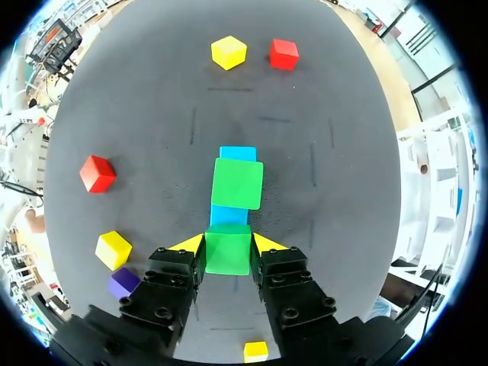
If this shot were printed on clear film and looked at from the back, would the red cube at (97, 173) appear on the right or left of the yellow cube at (229, 49)?
right
If a line-scan sensor read this frame column by column starting from the right edge, which would it capture first, the small purple cube at (124, 281) or the placed green cube at (238, 178)?
the placed green cube
From the camera's view, which side of the small purple cube at (124, 281) faces away from the placed green cube at (238, 178), right or left, so a sideways reach there won't hit the placed green cube at (238, 178)?
left
If this image were a map with north pointing up, which of the red cube at (97, 173) or the small purple cube at (124, 281) would lie further north?
the red cube
